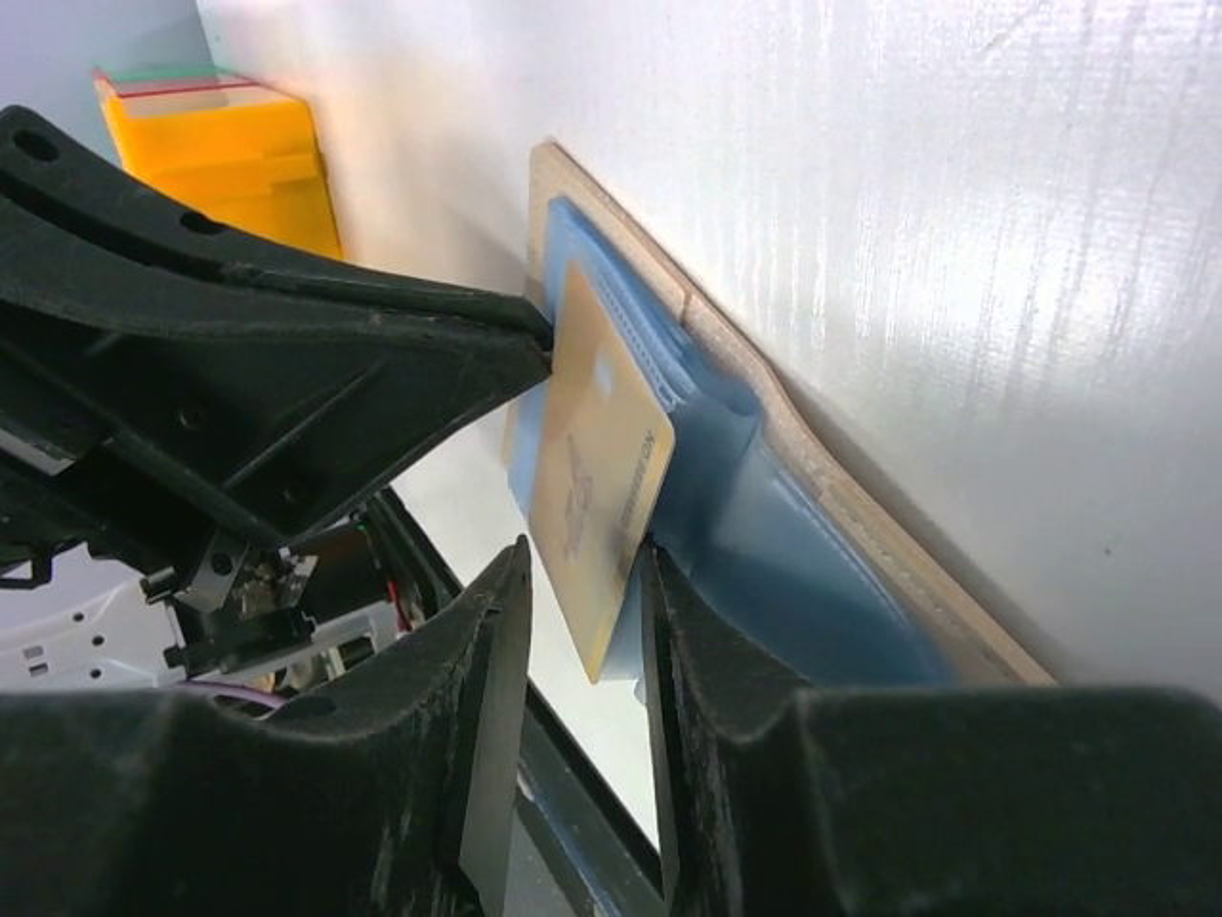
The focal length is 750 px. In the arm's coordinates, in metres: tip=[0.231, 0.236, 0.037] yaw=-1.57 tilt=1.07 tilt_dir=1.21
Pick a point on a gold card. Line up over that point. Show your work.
Gold card: pixel (608, 434)
Going straight down, the gripper lands at: (609, 552)
Offset right in the picture: about -0.006 m
Offset up in the picture: about 0.024 m
Picture right, in the arm's axes = (cos(yaw), sin(yaw)) = (cos(-1.57), sin(-1.57)) = (0.001, -1.000)
Picture up, in the arm's axes = (-sin(yaw), cos(yaw)) = (1.000, 0.001)
Move = offset right * picture right + offset up * picture up = -0.006 * (0.001, -1.000) + 0.024 * (1.000, 0.001) = (0.024, 0.006) m
Goal = tip + move = (0.231, 0.236) + (0.024, 0.006) = (0.255, 0.242) m
Length of the move = sqrt(0.024^2 + 0.006^2) = 0.025 m
Lined up to begin with (within 0.02 m)? 0.025 >= 0.02, so no
